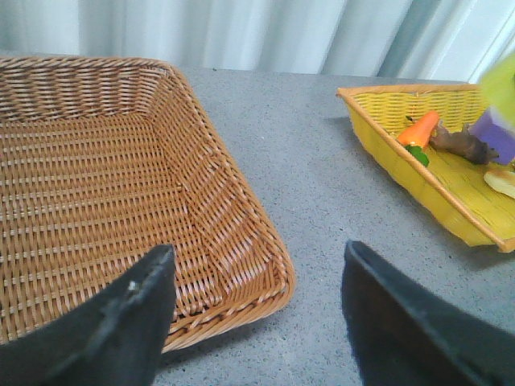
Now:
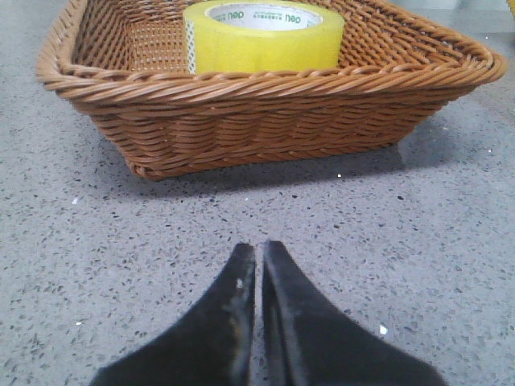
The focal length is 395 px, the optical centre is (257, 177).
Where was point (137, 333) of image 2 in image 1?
out of view
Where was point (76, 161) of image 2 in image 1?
out of view
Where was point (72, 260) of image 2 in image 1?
out of view
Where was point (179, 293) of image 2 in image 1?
out of view
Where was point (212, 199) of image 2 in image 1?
out of view
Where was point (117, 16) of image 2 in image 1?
out of view
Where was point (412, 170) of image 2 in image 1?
[229, 346]
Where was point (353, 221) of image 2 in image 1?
out of view
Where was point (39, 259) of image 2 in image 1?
out of view
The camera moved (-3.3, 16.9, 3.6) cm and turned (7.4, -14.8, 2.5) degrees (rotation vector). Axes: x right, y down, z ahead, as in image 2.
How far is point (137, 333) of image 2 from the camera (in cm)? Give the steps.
In image 1: out of view, so can't triangulate
Depth ~ 14.4 cm
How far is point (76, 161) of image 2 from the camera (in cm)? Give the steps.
In image 1: out of view, so can't triangulate
Depth ~ 22.9 cm
